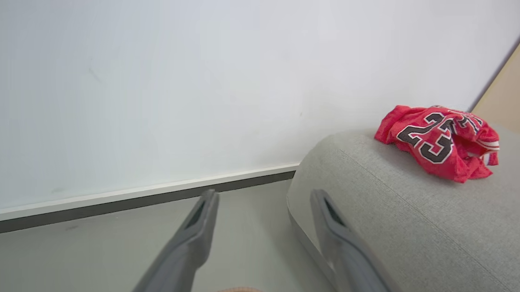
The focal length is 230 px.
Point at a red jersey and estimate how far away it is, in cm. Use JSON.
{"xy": [432, 140], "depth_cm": 37.0}
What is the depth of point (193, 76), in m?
0.51
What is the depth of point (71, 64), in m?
0.40
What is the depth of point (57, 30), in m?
0.36
